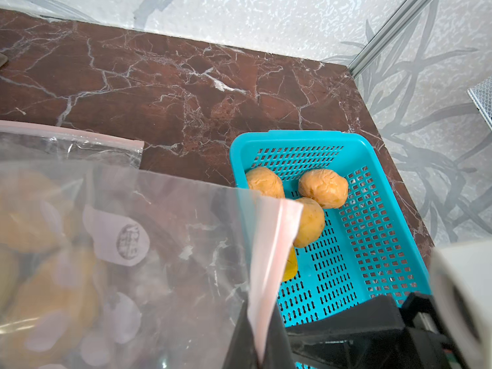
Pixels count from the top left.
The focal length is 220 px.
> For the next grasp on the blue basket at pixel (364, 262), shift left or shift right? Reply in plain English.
From what I can see, right.
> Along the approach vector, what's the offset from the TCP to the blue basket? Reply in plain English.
0.223 metres.
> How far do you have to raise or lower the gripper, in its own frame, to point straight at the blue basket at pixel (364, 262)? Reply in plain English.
It's 0.194 metres down in the gripper's frame.
